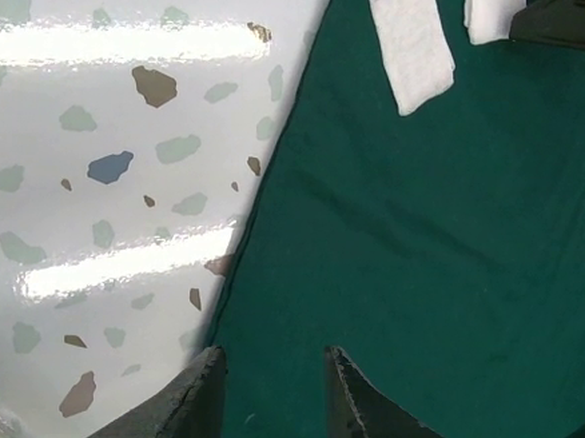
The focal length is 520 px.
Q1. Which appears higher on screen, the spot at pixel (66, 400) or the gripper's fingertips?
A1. The gripper's fingertips.

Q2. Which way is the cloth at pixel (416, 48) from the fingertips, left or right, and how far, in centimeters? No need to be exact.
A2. Right by 7 centimeters.

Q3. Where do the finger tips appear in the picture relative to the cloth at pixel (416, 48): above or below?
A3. Below.

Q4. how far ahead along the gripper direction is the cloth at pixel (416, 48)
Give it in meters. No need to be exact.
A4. 0.20 meters.

